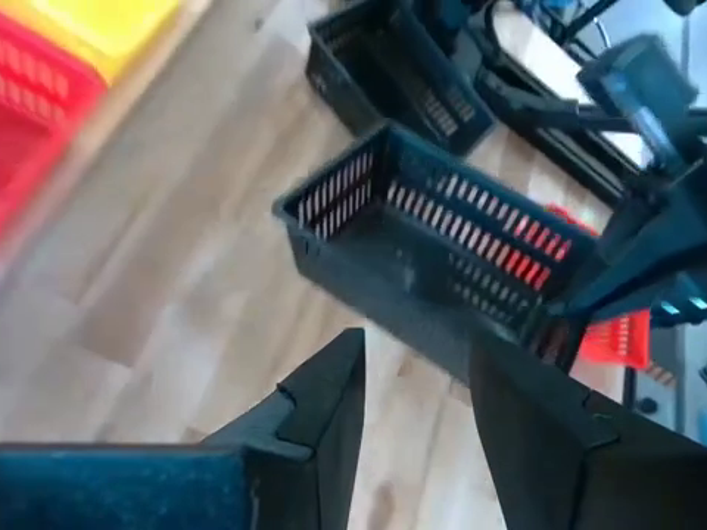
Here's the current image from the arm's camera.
How far in front of the tool tip does the yellow basket at pixel (x=128, y=27) sit along the gripper's pointing direction, ignoring sideways offset? Round it.
Answer: 27 cm
In the tool frame, what's the up-or-down component of the offset to the black basket at pixel (x=383, y=74) from the tool axis? Round it.
Answer: up by 7 cm
How far is the fingertip position from the red basket at pixel (x=3, y=96)? Round it.
Answer: 29 cm
Do we move right or left to line up with the yellow basket at pixel (x=128, y=27)?
Answer: left
Robot, how far forward along the approach axis is the black basket at pixel (x=383, y=74) from your fingertips? Round it.
Answer: 38 cm
how much to nudge the hand left or right for the black basket at pixel (x=383, y=74)
Round it.
Answer: left by 1 cm
